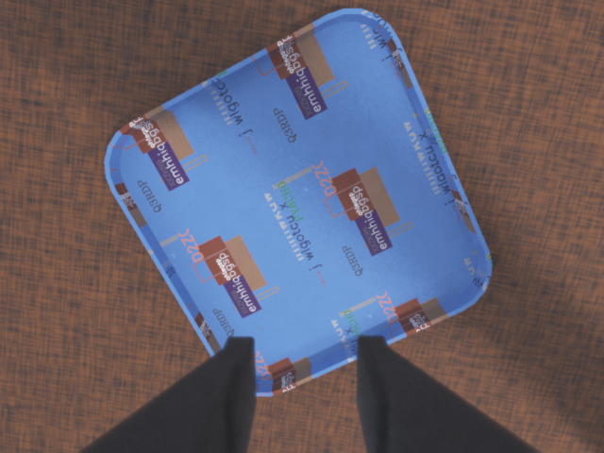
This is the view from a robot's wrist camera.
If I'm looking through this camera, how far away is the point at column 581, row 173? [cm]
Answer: 27.5 cm
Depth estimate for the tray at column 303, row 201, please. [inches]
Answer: 10.9 in
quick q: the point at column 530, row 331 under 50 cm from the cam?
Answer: Yes
